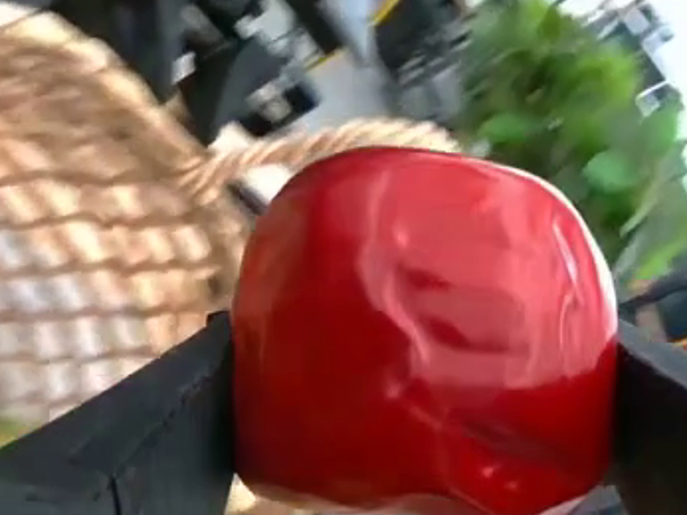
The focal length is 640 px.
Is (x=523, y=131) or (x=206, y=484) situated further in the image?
(x=523, y=131)

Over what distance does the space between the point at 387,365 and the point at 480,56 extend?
443mm

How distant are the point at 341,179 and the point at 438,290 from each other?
0.068 feet

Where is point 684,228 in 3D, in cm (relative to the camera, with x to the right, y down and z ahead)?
(25.4, -2.1, 46.9)

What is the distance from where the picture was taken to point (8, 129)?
0.29 metres

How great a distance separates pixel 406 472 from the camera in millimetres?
83

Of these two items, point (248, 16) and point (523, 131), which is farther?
point (523, 131)

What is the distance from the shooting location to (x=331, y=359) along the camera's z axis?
84 mm

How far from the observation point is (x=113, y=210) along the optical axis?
31.8 cm

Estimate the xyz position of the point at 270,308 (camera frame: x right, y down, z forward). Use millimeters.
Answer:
(-10, 7, 89)

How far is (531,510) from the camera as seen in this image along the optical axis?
8.5 centimetres

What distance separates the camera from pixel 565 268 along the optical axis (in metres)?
0.09

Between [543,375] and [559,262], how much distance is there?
0.02 meters

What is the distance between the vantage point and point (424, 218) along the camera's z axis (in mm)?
87

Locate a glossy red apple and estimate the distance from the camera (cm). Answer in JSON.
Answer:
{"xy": [422, 337], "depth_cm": 8.3}

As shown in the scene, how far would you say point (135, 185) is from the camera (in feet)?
0.98

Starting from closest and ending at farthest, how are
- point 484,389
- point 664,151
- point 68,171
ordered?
1. point 484,389
2. point 68,171
3. point 664,151

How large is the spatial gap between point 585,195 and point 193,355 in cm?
39.1
